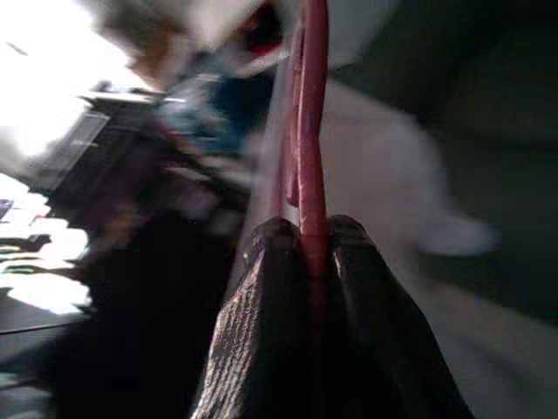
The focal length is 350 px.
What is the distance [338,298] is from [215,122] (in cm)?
89.3

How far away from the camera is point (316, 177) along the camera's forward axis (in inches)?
3.32

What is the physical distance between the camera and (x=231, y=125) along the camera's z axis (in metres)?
0.874

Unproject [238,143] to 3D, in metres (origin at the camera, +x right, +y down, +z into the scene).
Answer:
(-0.108, -0.157, 0.914)

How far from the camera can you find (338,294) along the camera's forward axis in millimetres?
67

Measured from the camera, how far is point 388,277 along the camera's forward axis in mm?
67

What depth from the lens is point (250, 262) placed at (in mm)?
70

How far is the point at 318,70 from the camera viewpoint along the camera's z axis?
3.62 inches

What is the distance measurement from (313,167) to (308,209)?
0.037 feet

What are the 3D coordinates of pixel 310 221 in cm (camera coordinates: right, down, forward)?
(0.7, 0.4, 7.9)

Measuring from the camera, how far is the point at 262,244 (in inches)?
2.89

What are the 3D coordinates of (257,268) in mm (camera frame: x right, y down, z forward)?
(-4, 12, 68)

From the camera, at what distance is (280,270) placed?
0.218 feet

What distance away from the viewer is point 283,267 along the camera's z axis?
0.220 ft
